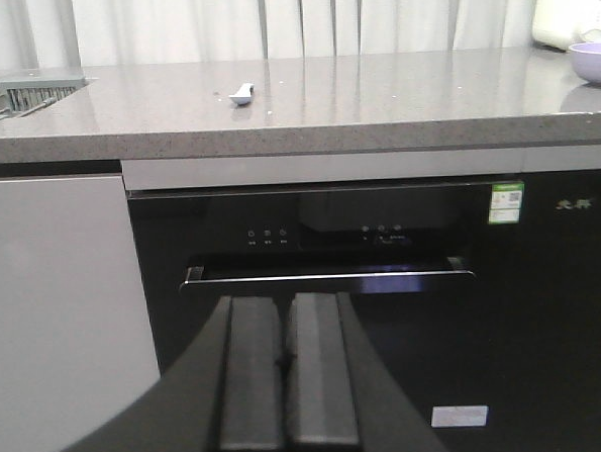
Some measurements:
Operator: Work out how far the bowl near x=595, y=63 is from the camera's viewpoint. (in inches) Just the number.
Robot: 31
Operator: Tell me the distance from the camera to pixel x=156, y=172. (in inches) Just the number.
Robot: 29
Operator: Camera-to-spoon near x=241, y=93 range, in inches? Just the number.
Robot: 33
